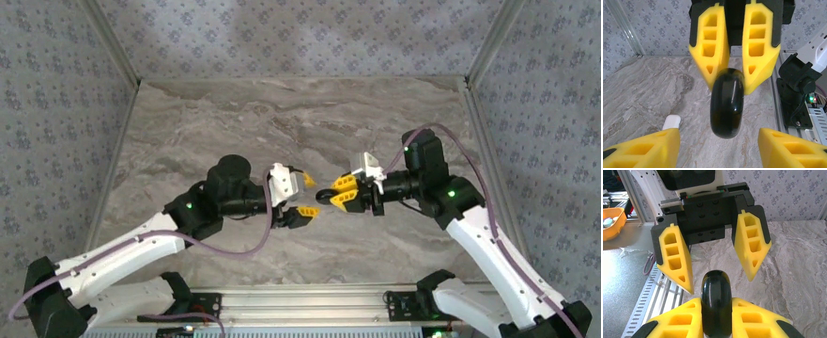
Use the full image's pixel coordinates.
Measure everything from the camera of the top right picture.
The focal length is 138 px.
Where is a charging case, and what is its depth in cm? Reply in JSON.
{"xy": [726, 105], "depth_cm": 7.8}
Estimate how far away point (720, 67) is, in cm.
10.2
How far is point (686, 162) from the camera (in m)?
0.33
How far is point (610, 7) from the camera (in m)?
0.64
